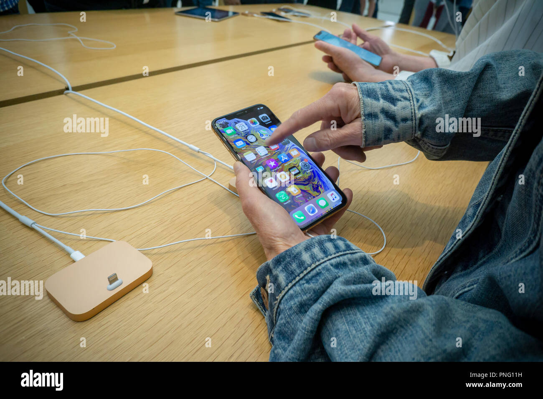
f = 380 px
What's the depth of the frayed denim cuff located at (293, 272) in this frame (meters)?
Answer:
~0.322 meters
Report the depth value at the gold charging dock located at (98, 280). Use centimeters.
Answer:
~33.7 centimeters
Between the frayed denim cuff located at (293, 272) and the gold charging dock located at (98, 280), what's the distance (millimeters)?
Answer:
~174 millimeters
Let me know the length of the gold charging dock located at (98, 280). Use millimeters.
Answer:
~91 millimeters
